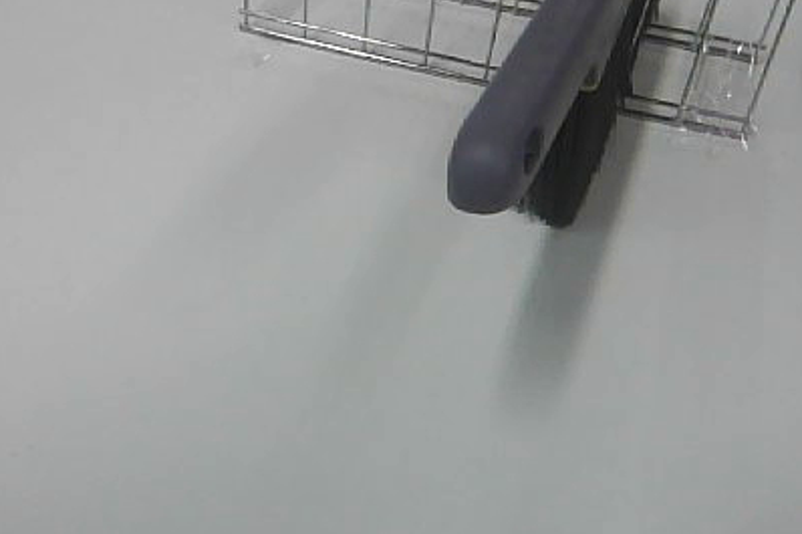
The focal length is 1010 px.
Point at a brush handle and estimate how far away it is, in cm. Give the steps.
Location: (563, 51)
Opposite edges: (517, 41), (584, 83)
Size in the image = sqrt((584 - 517)**2 + (83 - 41)**2) = 79 px
Actual size ~ 3.1 cm
Distance from the camera = focal length * actual size / size in the image = 1010 * 3.1 / 79 = 39.6 cm
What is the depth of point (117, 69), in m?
0.560
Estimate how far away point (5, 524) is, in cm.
38.3
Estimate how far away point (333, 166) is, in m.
0.522
